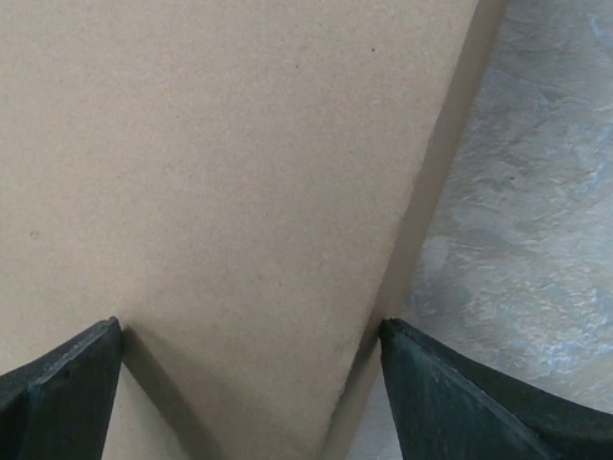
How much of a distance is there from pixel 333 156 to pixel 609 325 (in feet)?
0.335

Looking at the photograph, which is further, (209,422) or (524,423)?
(209,422)

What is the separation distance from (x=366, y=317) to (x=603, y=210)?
8.6 cm

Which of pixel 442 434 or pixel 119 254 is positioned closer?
pixel 442 434

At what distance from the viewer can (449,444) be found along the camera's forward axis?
0.095 m

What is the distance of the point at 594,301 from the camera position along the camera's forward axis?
16.6cm

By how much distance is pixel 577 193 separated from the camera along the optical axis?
0.545 feet

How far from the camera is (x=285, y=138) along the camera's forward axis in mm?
128

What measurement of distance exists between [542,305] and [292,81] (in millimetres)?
105

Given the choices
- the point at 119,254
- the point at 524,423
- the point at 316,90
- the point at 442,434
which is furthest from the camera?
the point at 119,254

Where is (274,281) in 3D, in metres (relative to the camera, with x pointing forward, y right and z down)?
(0.130, -0.008, 0.012)

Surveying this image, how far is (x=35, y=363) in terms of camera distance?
10.3 cm

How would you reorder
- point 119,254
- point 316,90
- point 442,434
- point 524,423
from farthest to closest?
point 119,254, point 316,90, point 442,434, point 524,423

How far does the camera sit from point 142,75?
140 millimetres

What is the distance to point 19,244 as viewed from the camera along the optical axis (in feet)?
0.521

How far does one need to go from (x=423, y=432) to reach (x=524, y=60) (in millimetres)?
117

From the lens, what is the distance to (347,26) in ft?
0.400

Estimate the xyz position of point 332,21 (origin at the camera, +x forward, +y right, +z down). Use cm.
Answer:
(12.3, 0.6, -4.8)

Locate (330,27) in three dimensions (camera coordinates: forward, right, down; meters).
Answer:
(0.123, 0.005, -0.046)

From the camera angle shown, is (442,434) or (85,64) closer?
(442,434)

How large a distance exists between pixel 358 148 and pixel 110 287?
7.9cm

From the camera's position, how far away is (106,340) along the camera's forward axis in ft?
0.424

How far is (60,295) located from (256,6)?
9.9cm
